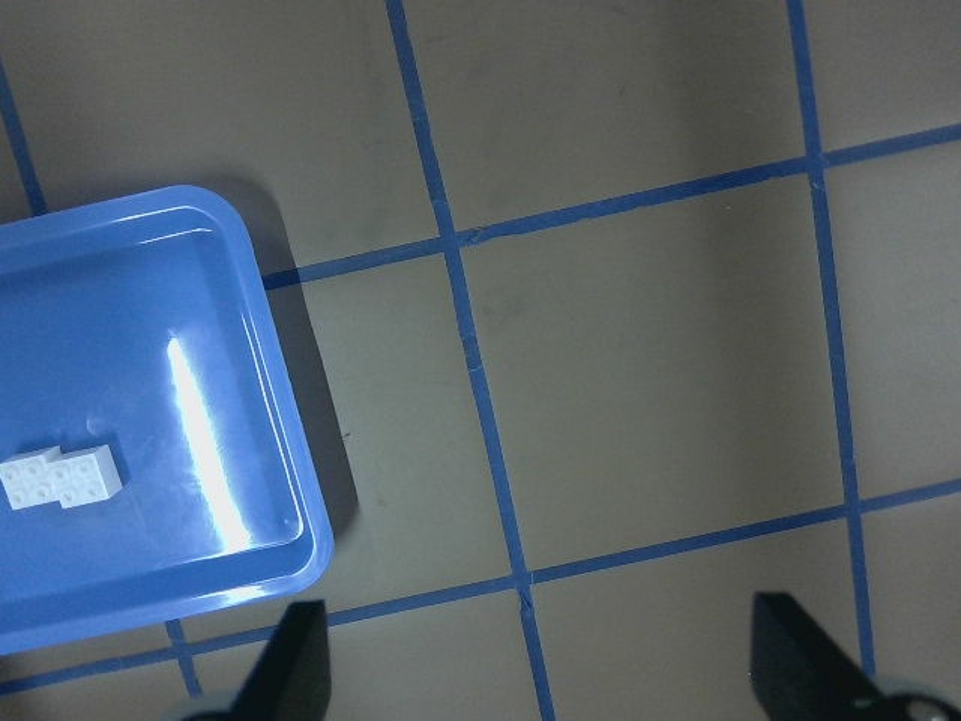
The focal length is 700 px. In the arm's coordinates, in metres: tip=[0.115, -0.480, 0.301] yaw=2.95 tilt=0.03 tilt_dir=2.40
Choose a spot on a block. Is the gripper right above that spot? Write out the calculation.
Block: at (24, 473)
Where the gripper would land: (490, 388)
Gap right in the picture ≈ -0.300 m
Gap up in the picture ≈ -0.045 m
Picture right, in the arm's axes = (cos(yaw), sin(yaw)) = (cos(2.95), sin(2.95)) = (-0.982, 0.190)
Picture up, in the arm's axes = (-sin(yaw), cos(yaw)) = (-0.190, -0.982)
Move = gap right × picture right + gap up × picture up = -0.300 × (-0.982, 0.190) + (-0.045) × (-0.190, -0.982) = (0.303, -0.013) m
New position = tip + move = (0.115, -0.480) + (0.303, -0.013) = (0.418, -0.493) m
Length of the move = √(0.303² + (-0.013)²) = 0.303 m
Lined up (within 0.02 m)? 0.303 ≥ 0.02, so no
